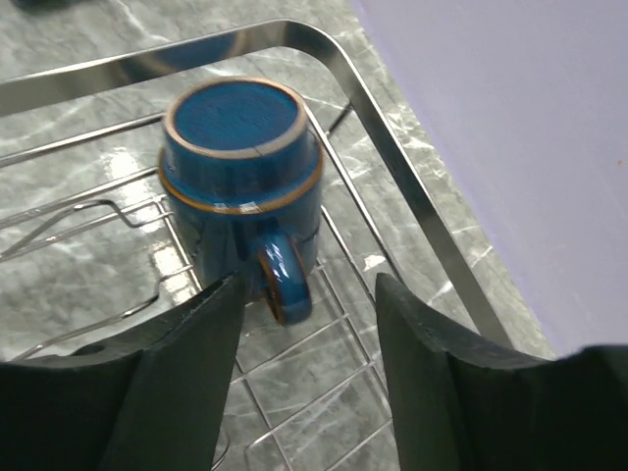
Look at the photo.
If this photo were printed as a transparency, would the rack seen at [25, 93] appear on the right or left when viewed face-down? right
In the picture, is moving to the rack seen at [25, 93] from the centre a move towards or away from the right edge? away from
